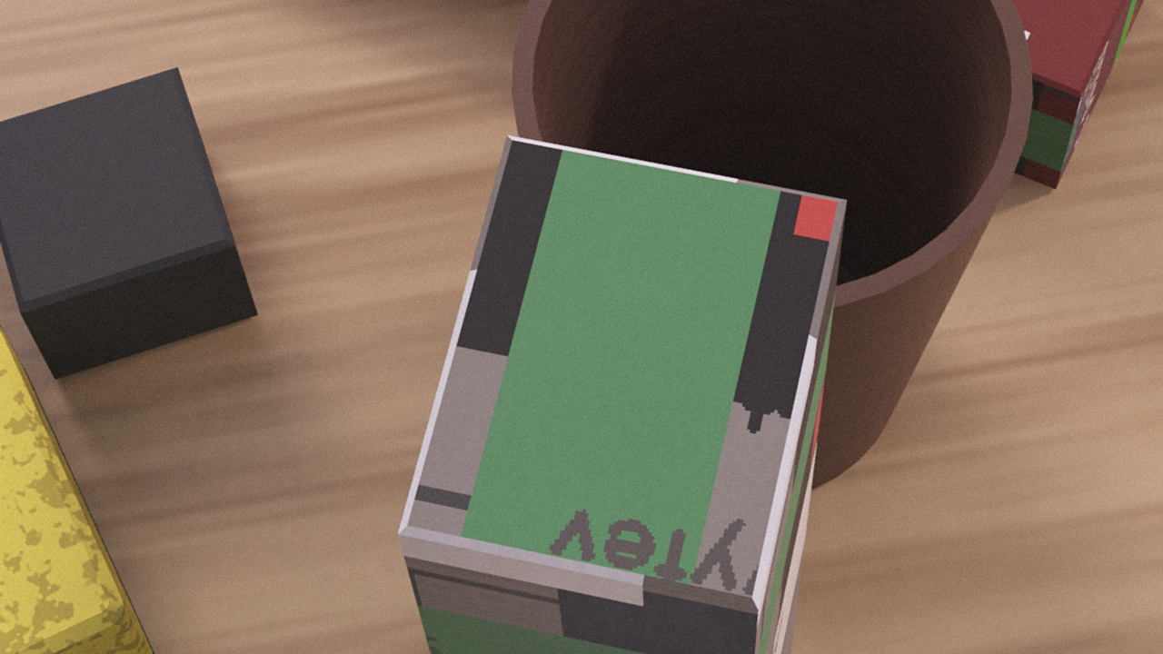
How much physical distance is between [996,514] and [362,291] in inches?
4.72

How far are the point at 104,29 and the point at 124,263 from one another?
73 mm

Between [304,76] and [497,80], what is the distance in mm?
36

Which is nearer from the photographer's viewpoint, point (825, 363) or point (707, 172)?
point (825, 363)

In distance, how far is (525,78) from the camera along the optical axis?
1.299ft

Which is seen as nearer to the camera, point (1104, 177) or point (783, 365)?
point (783, 365)

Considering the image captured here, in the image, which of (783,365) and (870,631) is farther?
(870,631)

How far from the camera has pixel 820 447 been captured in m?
0.452

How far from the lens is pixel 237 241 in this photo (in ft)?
1.646

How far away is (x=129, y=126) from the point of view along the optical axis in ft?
1.564

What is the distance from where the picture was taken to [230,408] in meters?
0.488

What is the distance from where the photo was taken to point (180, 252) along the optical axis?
467 mm

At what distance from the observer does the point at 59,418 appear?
0.488 meters

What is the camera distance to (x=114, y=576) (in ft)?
1.483

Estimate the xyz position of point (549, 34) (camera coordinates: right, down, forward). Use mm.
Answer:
(-5, -43, 404)

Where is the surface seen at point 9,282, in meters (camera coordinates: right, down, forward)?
(-0.104, -0.008, 0.500)

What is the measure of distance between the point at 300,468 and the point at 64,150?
2.70 inches

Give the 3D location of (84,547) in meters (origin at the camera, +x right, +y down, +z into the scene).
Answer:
(-0.079, 0.035, 0.439)

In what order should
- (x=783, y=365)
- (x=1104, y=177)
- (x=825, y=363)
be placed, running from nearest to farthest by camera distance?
(x=783, y=365)
(x=825, y=363)
(x=1104, y=177)

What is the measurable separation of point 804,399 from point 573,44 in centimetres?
15.3

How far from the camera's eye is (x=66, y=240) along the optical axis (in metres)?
0.468

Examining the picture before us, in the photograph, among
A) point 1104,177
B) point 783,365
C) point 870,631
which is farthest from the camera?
point 1104,177

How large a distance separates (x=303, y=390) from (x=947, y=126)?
129 millimetres
